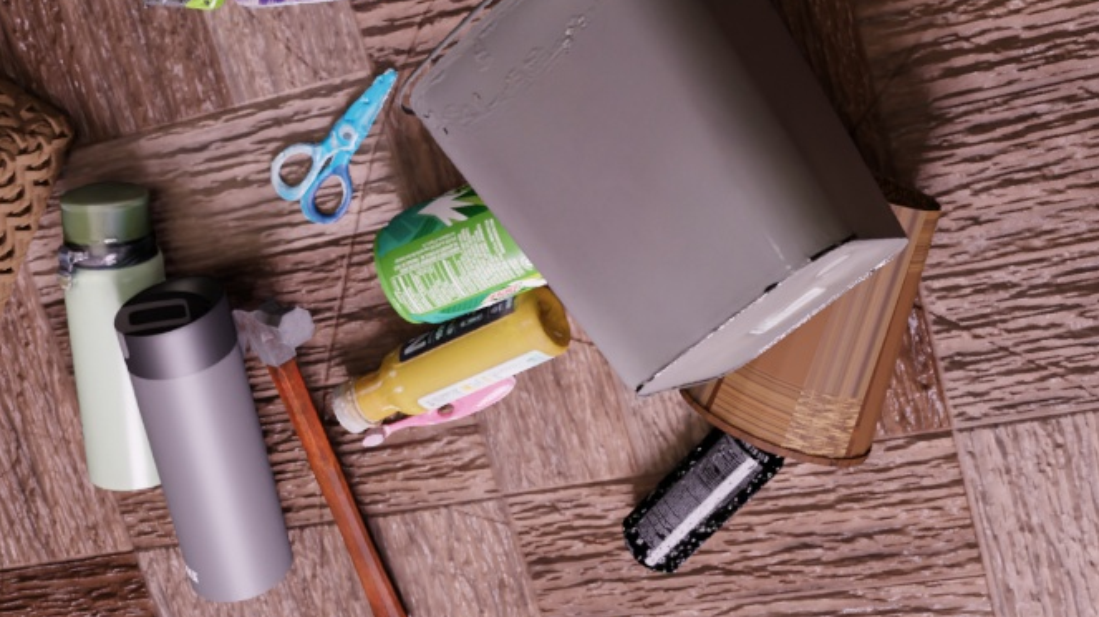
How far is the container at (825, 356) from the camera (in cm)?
97.4
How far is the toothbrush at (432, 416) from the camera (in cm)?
113.5
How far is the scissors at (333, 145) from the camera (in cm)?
109.4
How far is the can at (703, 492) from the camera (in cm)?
107.2
